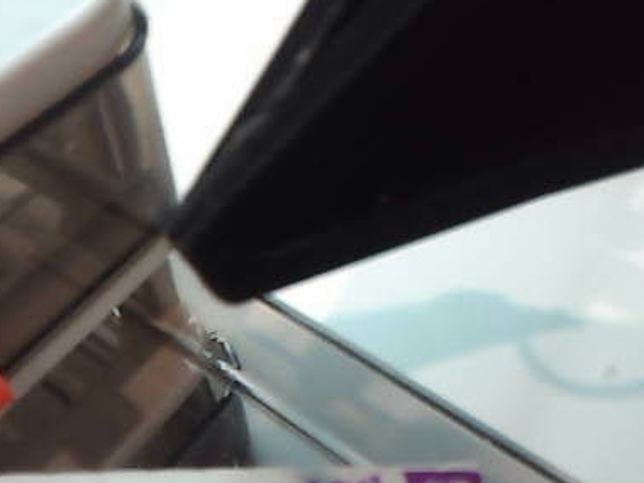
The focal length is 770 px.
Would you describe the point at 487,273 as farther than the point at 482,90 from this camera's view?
Yes

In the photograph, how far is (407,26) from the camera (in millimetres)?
71

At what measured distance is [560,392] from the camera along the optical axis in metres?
0.245

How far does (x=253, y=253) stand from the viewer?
86 millimetres

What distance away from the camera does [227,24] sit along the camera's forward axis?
38.0 centimetres

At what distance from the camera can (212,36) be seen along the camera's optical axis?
0.375 m

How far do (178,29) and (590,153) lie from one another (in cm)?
33.5

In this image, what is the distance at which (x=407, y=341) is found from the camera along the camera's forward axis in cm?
25.9

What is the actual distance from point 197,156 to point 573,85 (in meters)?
0.258

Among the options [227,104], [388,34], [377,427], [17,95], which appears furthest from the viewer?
[227,104]

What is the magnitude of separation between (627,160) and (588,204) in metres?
0.232

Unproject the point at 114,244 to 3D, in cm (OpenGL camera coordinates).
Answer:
(-4.2, -0.1, -15.2)

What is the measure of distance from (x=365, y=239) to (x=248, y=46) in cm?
30.3

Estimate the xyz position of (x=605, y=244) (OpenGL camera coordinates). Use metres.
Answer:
(0.100, -0.001, -0.283)

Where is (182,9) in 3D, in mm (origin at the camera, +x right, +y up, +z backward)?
(-72, 119, -392)

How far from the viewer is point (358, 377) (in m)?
0.250

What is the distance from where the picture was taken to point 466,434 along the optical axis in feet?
0.774

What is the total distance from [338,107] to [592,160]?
0.080 ft

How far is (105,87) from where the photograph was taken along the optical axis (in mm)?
133

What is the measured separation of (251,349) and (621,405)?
4.55 inches

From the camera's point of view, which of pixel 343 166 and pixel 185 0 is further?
pixel 185 0

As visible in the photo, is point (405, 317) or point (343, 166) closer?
point (343, 166)

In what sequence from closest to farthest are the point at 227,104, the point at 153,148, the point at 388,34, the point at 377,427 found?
the point at 388,34
the point at 153,148
the point at 377,427
the point at 227,104
